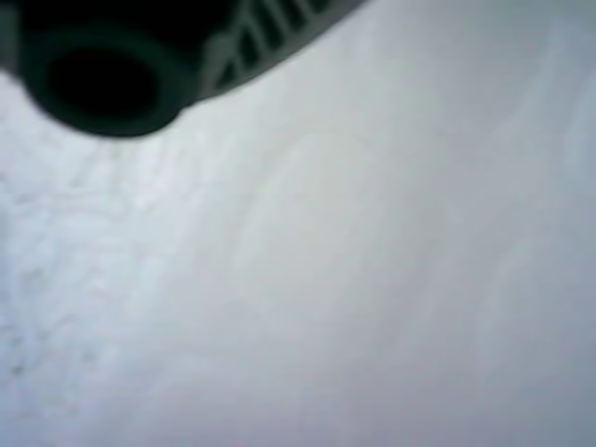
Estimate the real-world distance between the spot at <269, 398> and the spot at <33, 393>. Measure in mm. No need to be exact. 151 mm
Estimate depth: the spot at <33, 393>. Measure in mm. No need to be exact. It's 270 mm away.
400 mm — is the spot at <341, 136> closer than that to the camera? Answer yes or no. yes
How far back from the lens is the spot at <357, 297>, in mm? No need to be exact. Close to 266 mm.
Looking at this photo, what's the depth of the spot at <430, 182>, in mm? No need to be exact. I'd say 256 mm.
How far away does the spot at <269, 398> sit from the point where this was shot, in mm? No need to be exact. Close to 275 mm.
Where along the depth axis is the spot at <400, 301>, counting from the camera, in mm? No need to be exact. 267 mm or so.
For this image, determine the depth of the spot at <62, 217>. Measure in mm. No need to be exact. Maybe 254 mm.
